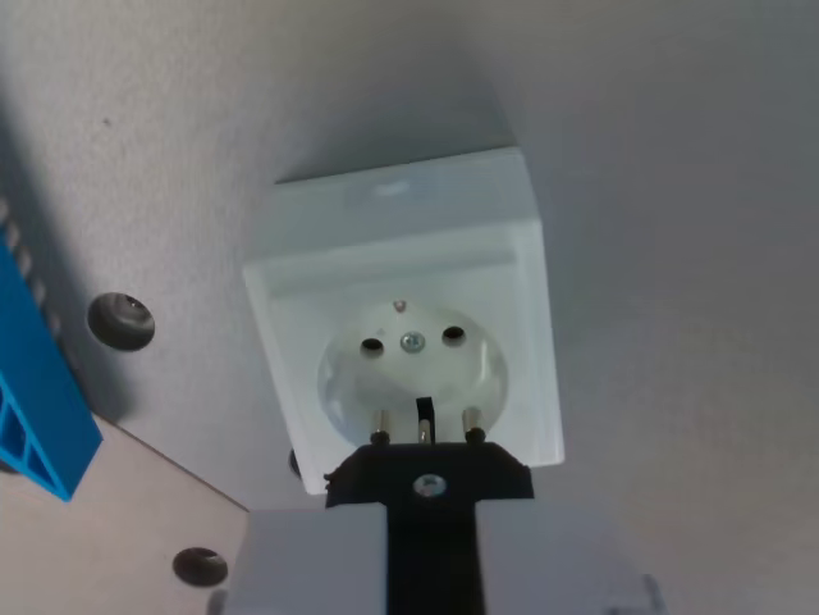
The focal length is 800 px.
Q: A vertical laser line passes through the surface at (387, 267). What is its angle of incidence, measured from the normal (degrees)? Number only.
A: 28
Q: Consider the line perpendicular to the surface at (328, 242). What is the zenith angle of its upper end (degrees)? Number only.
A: 86
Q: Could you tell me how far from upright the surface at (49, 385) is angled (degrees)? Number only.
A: 0
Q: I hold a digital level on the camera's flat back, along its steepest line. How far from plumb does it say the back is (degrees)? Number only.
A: 63
